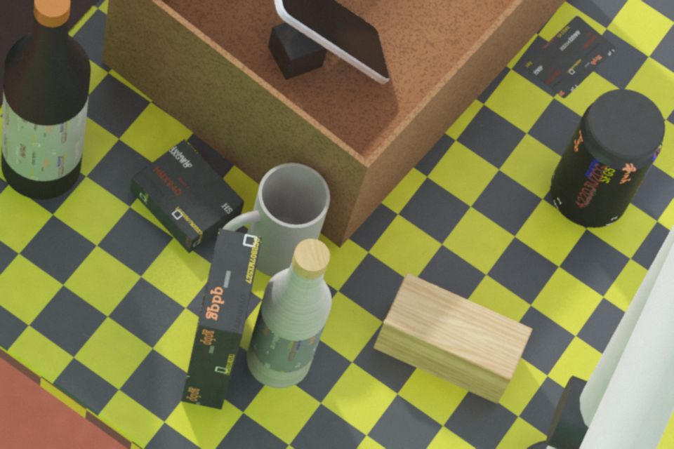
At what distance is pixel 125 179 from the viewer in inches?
87.23

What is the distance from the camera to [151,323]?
2.15 m

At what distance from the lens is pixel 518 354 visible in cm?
212.7

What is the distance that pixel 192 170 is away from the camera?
7.210 feet

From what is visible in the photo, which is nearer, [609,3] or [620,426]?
[620,426]

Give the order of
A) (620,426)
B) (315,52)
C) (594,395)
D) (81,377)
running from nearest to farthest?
(620,426)
(594,395)
(81,377)
(315,52)

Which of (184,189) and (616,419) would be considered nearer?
(616,419)

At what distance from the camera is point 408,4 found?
234.3 centimetres

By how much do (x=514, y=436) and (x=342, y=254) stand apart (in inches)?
9.41

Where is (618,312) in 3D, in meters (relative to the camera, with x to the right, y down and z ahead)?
(0.271, 0.085, 2.231)

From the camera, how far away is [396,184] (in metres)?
2.25

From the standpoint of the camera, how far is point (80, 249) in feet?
7.14

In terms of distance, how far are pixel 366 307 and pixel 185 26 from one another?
0.32m

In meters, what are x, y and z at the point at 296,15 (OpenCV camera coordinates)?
(-0.038, -0.197, 2.191)

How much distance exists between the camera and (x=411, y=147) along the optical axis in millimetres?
2186

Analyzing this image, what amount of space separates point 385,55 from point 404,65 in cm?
2.2

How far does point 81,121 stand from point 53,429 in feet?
3.55
